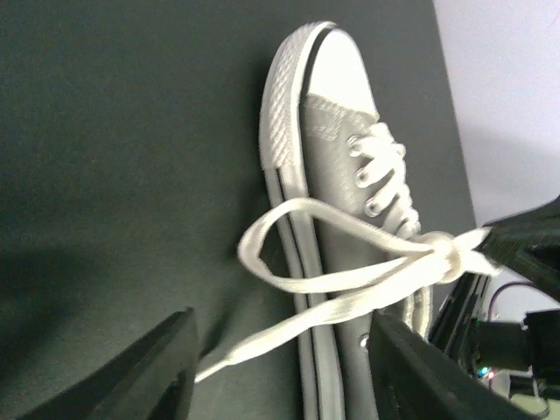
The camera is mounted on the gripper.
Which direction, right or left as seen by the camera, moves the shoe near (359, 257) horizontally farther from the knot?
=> Left
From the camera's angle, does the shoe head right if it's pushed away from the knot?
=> No
